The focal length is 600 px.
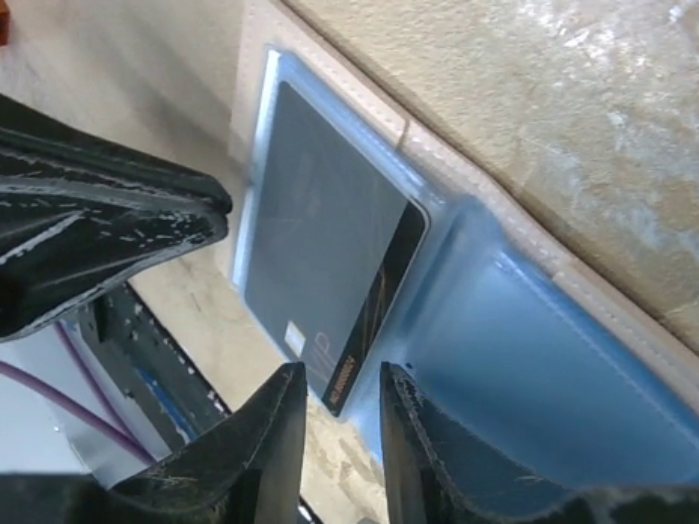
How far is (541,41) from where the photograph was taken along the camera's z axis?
102 mm

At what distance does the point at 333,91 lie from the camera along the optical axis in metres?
0.138

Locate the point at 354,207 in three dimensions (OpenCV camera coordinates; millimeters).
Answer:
(1, -13, 140)

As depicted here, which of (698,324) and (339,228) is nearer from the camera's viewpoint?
(698,324)

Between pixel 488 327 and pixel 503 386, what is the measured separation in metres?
0.014

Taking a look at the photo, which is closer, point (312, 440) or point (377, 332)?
point (377, 332)

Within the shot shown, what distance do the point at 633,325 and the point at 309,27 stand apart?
0.096m

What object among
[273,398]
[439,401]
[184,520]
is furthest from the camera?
[439,401]

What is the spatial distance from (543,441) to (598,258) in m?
0.042

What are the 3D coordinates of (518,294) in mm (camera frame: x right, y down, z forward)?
(33, 6, 114)

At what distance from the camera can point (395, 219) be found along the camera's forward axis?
130mm

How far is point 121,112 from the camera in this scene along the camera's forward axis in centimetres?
24.2

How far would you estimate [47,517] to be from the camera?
0.031 metres

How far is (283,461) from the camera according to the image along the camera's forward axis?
102mm

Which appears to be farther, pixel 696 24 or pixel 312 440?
pixel 312 440

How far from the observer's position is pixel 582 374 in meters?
0.111

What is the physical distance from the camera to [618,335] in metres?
0.106

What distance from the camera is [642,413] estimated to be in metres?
0.104

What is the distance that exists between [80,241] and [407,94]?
3.79 inches

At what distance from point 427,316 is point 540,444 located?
0.037m

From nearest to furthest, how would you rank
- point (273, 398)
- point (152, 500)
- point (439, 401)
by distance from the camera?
1. point (152, 500)
2. point (273, 398)
3. point (439, 401)

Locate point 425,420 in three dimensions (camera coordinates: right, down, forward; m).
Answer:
(0.013, 0.027, 0.100)
